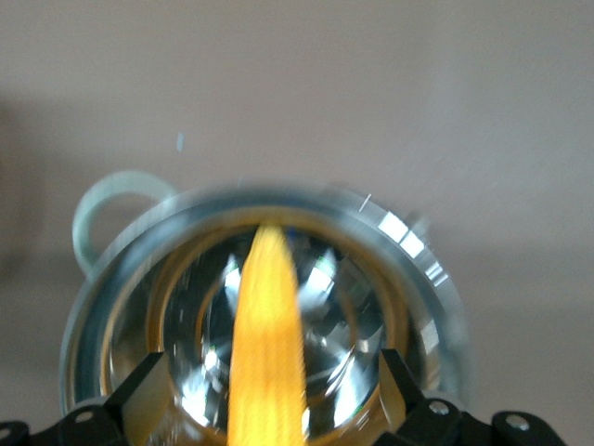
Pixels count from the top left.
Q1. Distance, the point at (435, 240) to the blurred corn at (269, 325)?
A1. Around 21.0 centimetres.

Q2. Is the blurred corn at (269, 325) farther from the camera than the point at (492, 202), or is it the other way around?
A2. The point at (492, 202).

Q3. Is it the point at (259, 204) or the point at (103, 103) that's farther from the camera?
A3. The point at (103, 103).

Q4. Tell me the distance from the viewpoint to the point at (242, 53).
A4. Around 32.9 centimetres.

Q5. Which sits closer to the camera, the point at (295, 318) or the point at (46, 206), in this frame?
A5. The point at (295, 318).

